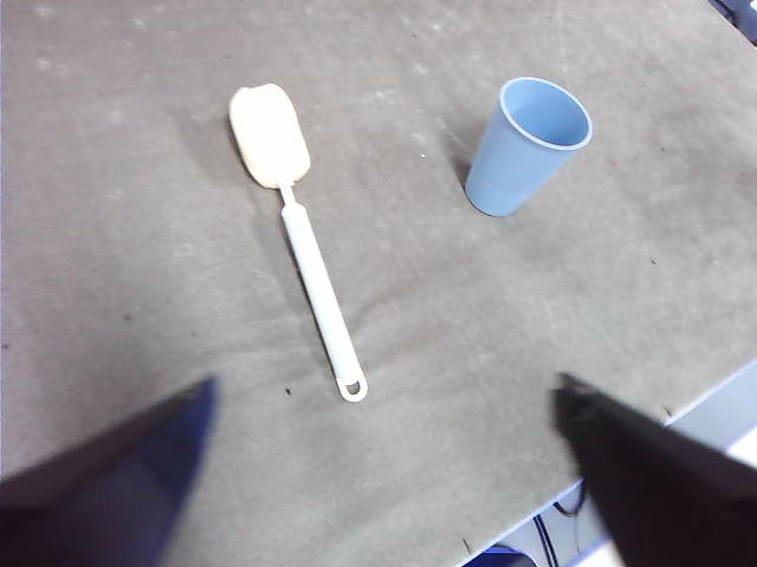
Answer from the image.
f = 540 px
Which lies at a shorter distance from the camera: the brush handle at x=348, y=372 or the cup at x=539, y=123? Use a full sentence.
Measured from the camera, the closer of the brush handle at x=348, y=372 and the cup at x=539, y=123 is the brush handle.

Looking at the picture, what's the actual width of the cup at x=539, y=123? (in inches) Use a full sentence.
A grasp on the cup at x=539, y=123 requires a jaw opening of about 2.7 inches.

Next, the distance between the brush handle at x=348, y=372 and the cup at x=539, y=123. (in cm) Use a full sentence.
In the real scene, the brush handle at x=348, y=372 and the cup at x=539, y=123 are separated by 27.5 centimetres, point to point.

